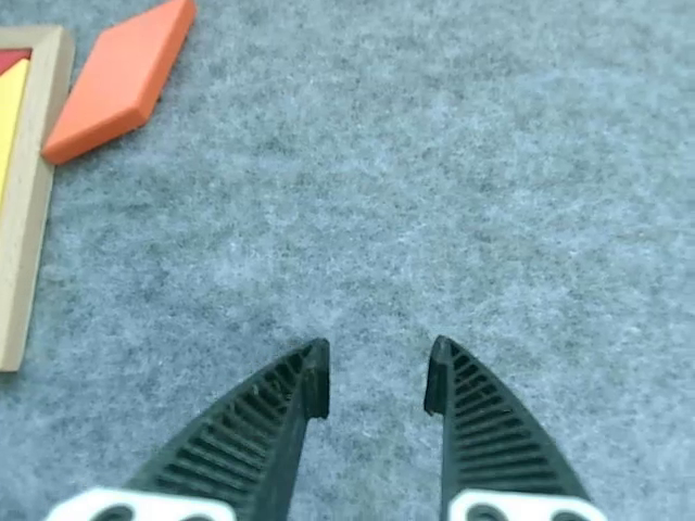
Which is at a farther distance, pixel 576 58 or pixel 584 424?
pixel 576 58

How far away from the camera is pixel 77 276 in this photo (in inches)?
6.19

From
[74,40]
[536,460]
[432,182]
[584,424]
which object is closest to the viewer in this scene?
[536,460]

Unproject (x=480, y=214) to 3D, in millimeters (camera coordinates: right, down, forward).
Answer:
(38, -15, 155)

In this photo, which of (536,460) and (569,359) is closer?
(536,460)

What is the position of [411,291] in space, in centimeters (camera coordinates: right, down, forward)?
(1.6, 0.9, 15.0)

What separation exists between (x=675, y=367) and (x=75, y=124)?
200mm

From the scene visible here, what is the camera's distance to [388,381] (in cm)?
14.4

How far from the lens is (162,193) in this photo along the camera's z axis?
0.535 feet

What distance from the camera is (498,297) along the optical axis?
149mm

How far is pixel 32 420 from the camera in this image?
0.145 m

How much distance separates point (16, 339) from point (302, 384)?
0.313 ft

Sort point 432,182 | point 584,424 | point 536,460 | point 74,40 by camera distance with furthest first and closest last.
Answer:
point 74,40 > point 432,182 > point 584,424 > point 536,460

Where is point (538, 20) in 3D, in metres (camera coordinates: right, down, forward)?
(0.063, -0.085, 0.174)

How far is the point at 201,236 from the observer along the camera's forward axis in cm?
15.8

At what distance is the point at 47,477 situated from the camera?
0.141 meters

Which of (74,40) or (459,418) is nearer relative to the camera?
(459,418)

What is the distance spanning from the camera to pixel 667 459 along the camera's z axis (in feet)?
0.441

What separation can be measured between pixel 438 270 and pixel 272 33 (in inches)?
4.16

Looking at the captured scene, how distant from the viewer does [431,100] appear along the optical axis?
167 mm

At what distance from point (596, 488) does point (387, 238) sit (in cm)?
9.1

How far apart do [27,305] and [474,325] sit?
13.5cm

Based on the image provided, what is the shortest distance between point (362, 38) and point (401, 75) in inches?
0.82
